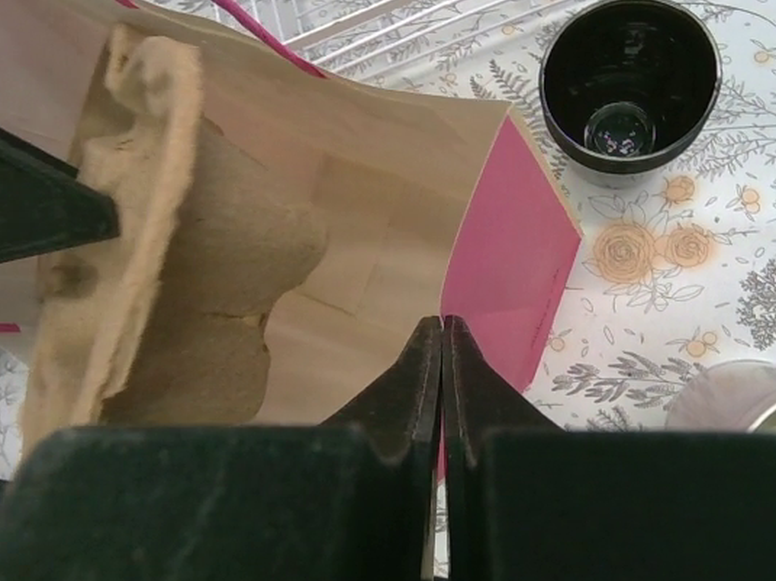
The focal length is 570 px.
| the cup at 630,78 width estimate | 4 in |
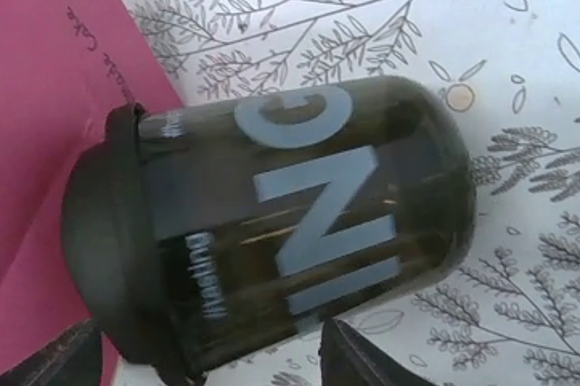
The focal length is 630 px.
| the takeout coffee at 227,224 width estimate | 3 in |
